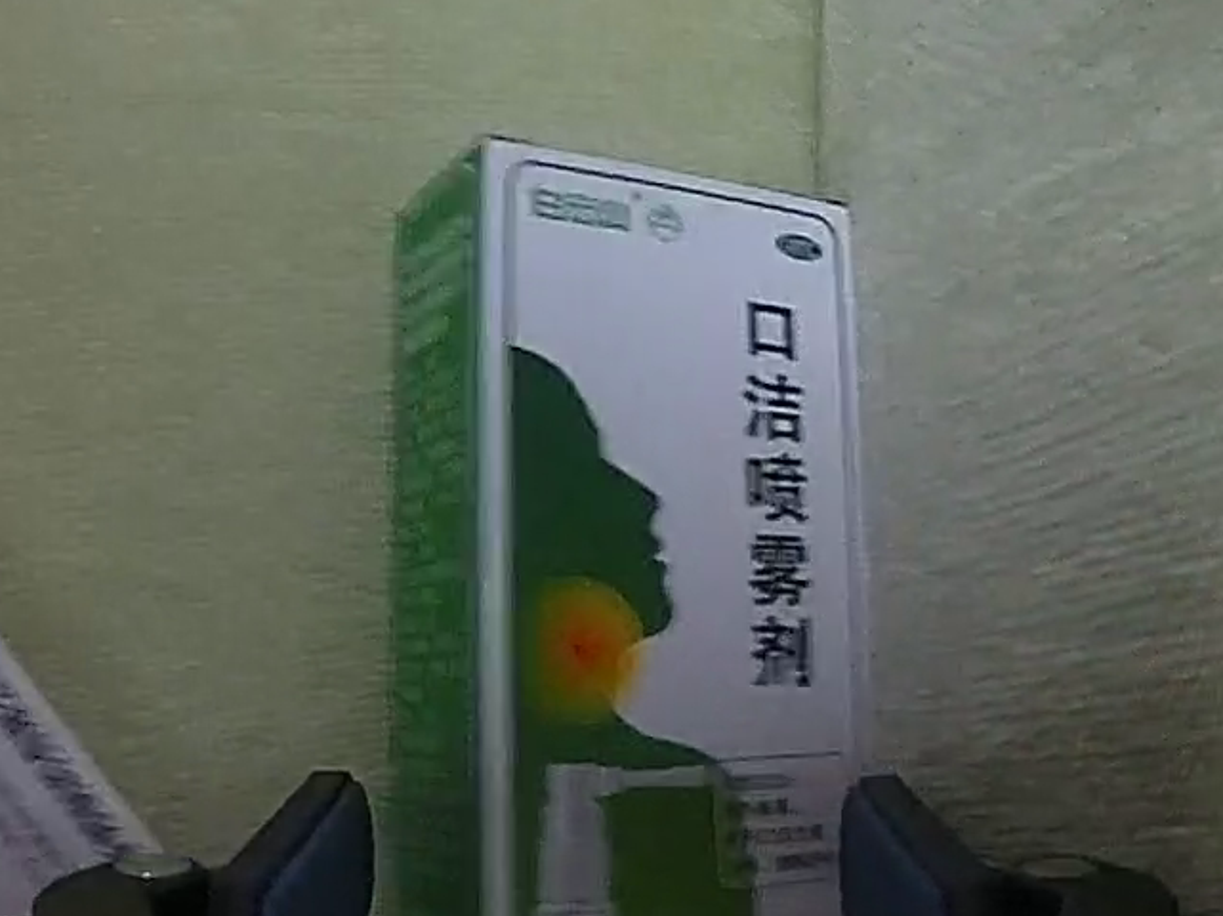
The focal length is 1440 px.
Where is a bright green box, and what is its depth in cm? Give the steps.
Pixel: (626, 516)
Endpoints: (394, 623), (863, 616)
Size in the image = √((863 − 394)² + (623 − 616)²) = 469 px
True size ≈ 6.2 cm
Depth = focal length × true size / size in the image = 1440 × 6.2 / 469 = 19.0 cm
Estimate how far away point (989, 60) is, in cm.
16.5
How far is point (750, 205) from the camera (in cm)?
19.6
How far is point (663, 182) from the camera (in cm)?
19.1
